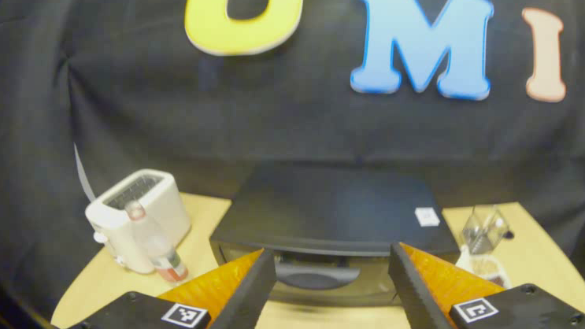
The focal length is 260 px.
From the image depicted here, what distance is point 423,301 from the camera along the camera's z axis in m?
0.08

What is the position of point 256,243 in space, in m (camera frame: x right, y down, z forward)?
(-0.053, 0.126, 0.337)

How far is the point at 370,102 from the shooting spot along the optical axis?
1.845 feet

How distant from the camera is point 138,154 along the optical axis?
0.79m

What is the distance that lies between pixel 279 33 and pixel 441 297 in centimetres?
59.7

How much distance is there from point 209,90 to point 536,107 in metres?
0.93

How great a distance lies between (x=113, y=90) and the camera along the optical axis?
0.66 meters

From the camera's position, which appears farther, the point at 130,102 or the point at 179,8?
the point at 130,102

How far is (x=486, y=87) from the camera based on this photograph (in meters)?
0.48

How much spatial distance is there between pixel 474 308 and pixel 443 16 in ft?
2.15

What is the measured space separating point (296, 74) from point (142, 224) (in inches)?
19.26

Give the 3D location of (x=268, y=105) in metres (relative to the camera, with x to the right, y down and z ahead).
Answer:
(-0.063, -0.163, 0.607)

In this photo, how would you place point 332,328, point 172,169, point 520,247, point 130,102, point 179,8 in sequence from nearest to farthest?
point 332,328 → point 520,247 → point 179,8 → point 130,102 → point 172,169

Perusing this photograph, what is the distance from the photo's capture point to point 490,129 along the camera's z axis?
52.2 centimetres

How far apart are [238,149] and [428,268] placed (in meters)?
0.63

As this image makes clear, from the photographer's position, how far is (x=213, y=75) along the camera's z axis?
582mm

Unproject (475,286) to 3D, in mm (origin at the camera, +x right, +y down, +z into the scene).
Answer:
(80, 67, 80)

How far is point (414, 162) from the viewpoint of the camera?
61.6 cm

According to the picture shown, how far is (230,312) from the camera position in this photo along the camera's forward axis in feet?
0.28

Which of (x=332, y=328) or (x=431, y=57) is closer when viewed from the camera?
(x=332, y=328)

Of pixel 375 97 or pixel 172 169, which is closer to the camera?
pixel 375 97

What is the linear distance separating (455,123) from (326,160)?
363 millimetres

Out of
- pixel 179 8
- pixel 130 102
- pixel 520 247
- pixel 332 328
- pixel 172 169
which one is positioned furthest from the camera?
pixel 172 169
